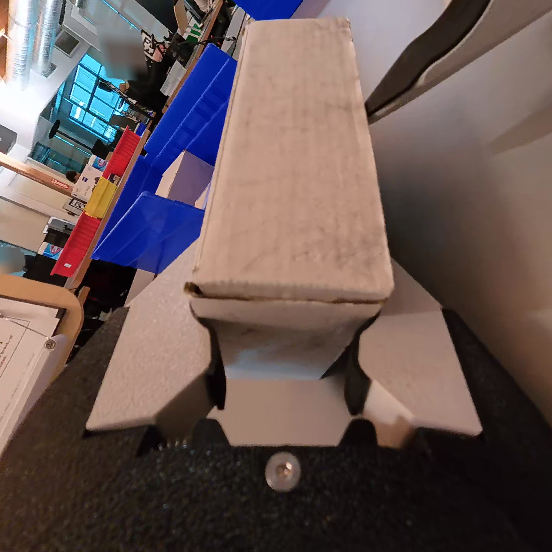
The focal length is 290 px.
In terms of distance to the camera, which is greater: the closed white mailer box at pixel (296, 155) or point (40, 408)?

closed white mailer box at pixel (296, 155)

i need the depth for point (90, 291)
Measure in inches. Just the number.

67.5

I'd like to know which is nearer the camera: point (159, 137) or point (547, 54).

point (547, 54)

